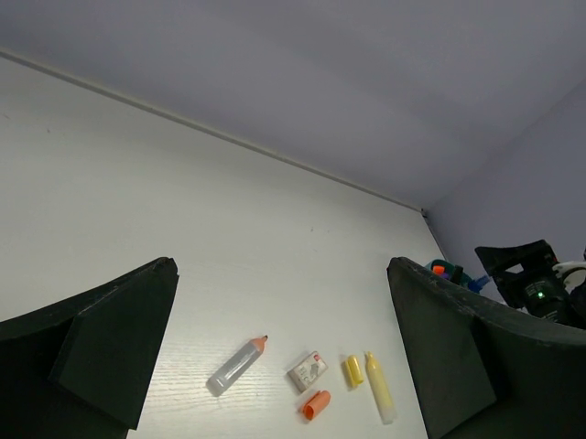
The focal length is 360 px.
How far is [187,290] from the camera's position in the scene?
1.564 ft

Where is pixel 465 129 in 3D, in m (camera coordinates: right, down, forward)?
(0.424, -0.238, 0.887)

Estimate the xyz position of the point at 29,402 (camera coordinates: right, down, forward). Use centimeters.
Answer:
(-5.3, 3.5, 7.0)

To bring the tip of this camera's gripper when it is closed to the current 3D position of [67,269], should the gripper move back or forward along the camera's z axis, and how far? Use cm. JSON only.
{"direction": "forward", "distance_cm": 25.6}

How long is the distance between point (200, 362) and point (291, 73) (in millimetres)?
539

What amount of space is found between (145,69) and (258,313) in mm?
472

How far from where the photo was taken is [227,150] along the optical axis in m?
0.721

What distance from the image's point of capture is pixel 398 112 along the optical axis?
0.811 m

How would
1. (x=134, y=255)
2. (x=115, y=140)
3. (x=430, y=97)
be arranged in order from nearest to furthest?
1. (x=134, y=255)
2. (x=115, y=140)
3. (x=430, y=97)

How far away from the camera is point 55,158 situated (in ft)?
1.599

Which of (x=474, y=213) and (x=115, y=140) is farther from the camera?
(x=474, y=213)

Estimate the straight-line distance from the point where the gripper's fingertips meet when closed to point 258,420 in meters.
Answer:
0.351

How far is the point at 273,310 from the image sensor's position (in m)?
0.536

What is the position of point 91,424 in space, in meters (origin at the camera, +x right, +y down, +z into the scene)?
(-0.052, 0.051, 0.090)

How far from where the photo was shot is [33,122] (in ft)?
1.656

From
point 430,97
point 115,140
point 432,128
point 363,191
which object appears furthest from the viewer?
point 363,191

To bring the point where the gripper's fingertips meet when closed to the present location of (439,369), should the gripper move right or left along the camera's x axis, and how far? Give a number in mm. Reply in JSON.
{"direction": "right", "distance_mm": 46}

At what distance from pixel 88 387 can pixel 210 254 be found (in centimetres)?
45.1

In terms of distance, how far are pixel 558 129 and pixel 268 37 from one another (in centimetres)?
72.4

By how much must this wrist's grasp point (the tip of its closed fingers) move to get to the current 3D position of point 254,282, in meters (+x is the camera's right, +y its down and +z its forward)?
(-0.058, 0.072, 0.400)

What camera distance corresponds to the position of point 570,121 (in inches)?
32.91

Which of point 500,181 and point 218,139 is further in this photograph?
point 500,181

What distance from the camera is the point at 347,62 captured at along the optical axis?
2.281 feet

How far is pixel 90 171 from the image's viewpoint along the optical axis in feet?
1.660

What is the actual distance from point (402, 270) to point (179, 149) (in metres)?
0.585

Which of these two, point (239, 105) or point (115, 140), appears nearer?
point (115, 140)
